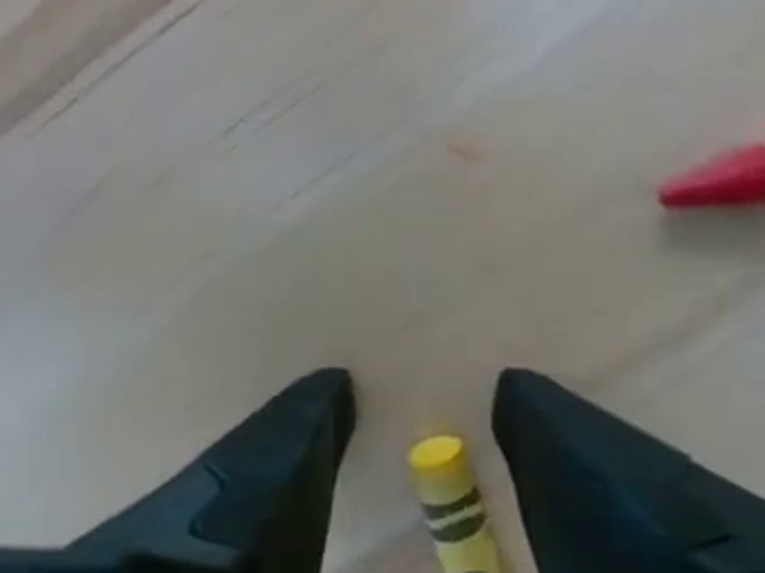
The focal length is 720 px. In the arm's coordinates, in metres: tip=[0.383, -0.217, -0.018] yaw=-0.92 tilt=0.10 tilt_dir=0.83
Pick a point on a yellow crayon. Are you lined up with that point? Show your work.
Yellow crayon: at (456, 518)
Where the gripper would land: (431, 409)
Error right in the image ≈ 0.003 m
Error up in the image ≈ -0.012 m
Image right, in the arm's axes = (cos(yaw), sin(yaw)) = (cos(-0.92), sin(-0.92)) = (0.606, -0.796)
Image up, in the arm's axes = (-sin(yaw), cos(yaw)) = (0.796, 0.606)
Move = error right · image right + error up · image up = 0.003 · (0.606, -0.796) + (-0.012) · (0.796, 0.606) = (-0.008, -0.010) m
Target = tip + move = (0.383, -0.217) + (-0.008, -0.010) = (0.375, -0.227) m
Distance to move = √((-0.008)² + (-0.010)²) = 0.013 m
Lined up (within 0.02 m)? 0.013 < 0.02, so yes
